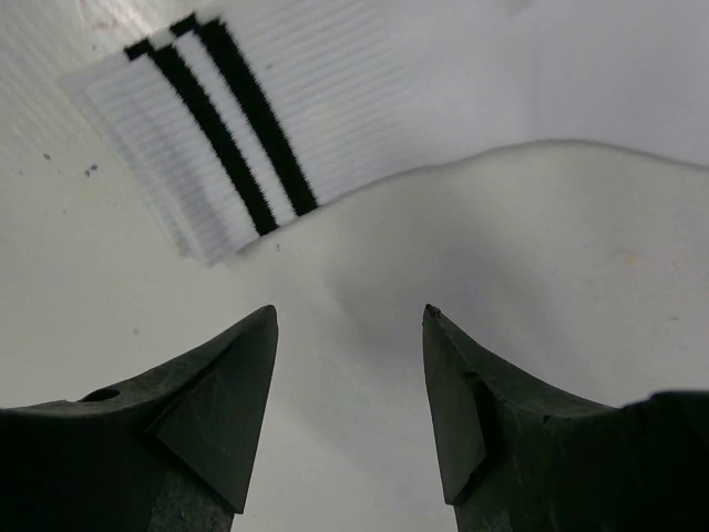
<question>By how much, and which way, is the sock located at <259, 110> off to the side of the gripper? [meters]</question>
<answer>Roughly 0.034 m left.</answer>
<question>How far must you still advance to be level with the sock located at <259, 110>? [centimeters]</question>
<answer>6.7 cm ahead.</answer>
